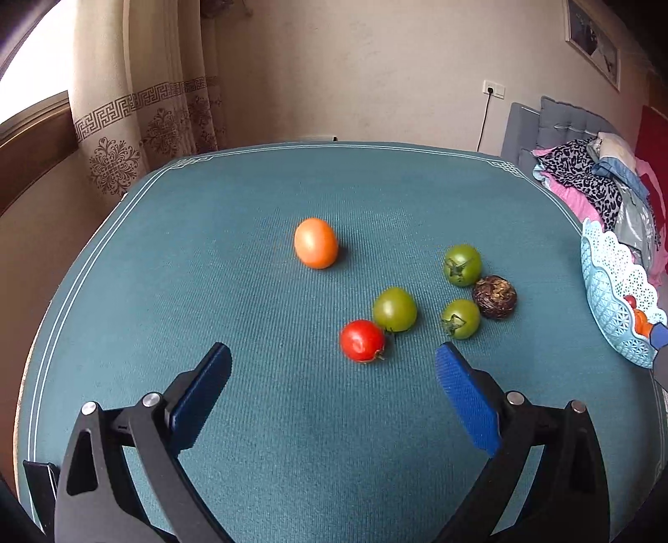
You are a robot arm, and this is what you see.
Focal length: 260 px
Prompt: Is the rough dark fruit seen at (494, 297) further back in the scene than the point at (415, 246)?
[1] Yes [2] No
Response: 2

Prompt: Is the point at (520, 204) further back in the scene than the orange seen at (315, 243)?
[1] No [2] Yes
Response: 2

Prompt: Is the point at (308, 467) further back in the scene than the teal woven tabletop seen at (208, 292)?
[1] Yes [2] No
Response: 2

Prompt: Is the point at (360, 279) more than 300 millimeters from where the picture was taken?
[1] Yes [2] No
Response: 2

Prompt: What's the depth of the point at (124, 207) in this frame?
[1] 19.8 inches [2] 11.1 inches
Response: 2

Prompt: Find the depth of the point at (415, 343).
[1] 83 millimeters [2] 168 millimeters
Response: 2

